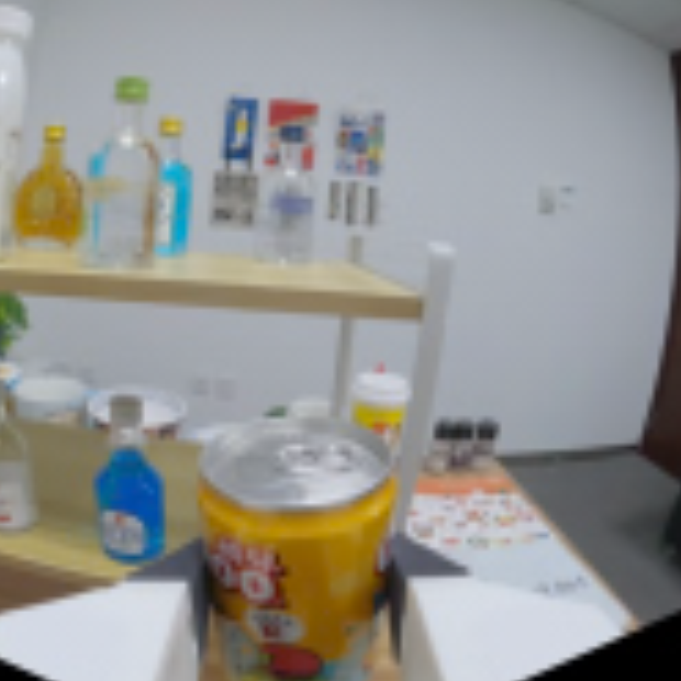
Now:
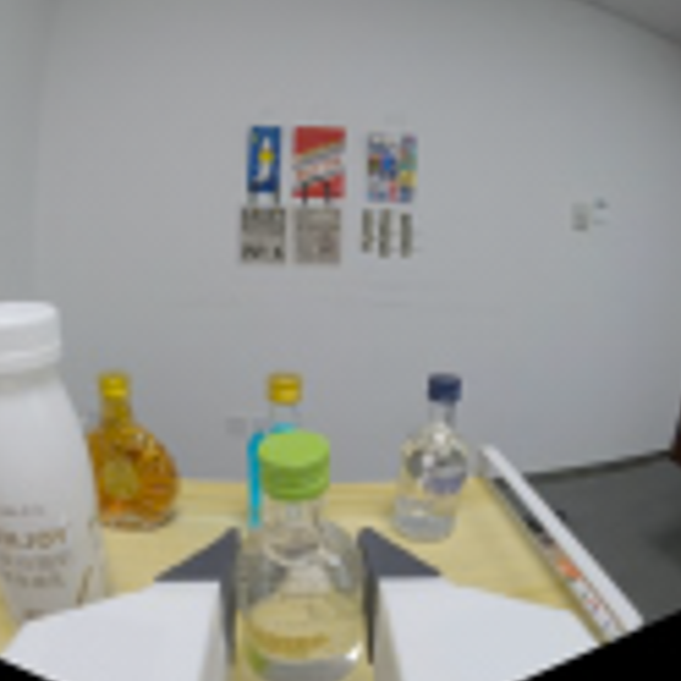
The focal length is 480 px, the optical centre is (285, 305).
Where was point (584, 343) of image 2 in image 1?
[548, 325]
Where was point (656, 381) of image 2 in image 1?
[623, 371]
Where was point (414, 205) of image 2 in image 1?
[381, 179]
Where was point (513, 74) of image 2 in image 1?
[485, 62]
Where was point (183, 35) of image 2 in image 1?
[173, 12]
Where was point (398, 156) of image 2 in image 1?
[367, 132]
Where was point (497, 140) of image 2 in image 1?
[465, 122]
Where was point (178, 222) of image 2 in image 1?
hidden
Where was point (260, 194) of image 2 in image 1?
[234, 161]
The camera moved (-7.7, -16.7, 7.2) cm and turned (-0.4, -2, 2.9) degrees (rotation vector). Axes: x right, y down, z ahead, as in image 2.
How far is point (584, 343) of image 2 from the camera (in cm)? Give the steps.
Same point in image 1: (548, 325)
Lens distortion: too large to triangulate
Depth by eye ≈ 203.7 cm
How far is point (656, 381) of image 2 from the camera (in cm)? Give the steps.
Same point in image 1: (623, 371)
Lens distortion: too large to triangulate
Depth by eye ≈ 209.4 cm
